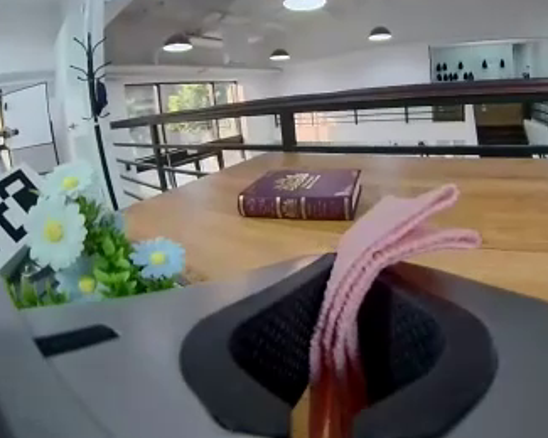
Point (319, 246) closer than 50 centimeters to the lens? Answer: Yep.
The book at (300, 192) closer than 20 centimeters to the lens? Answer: Nope.
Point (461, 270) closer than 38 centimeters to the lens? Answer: Yep.
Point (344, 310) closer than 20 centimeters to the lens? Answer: Yep.
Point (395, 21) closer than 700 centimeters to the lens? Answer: Yep.
